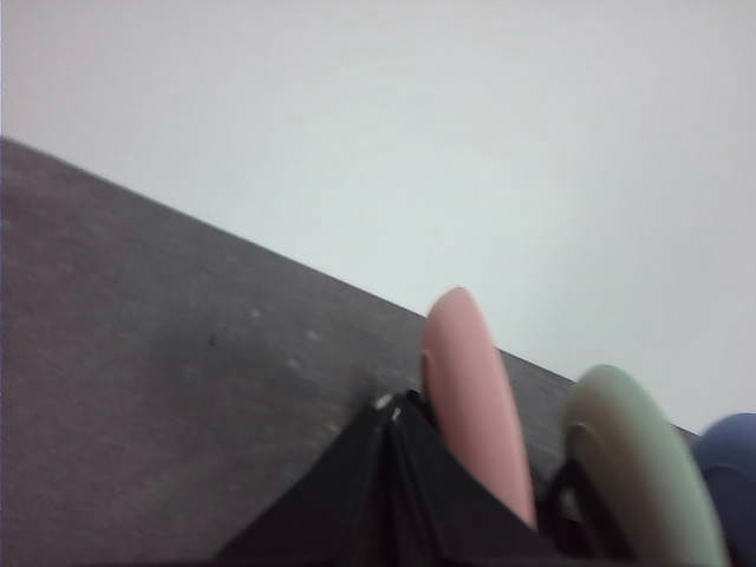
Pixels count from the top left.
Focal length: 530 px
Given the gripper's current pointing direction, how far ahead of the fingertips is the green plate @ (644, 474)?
161 mm
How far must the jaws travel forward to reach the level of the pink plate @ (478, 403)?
146 mm
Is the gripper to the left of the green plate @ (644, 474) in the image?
yes
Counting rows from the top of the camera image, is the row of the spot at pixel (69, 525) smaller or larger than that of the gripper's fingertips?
larger
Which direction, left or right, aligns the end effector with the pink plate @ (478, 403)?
right
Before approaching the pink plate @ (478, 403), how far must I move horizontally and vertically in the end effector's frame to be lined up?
49 mm to the right, then 92 mm down
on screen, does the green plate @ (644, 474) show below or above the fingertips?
below
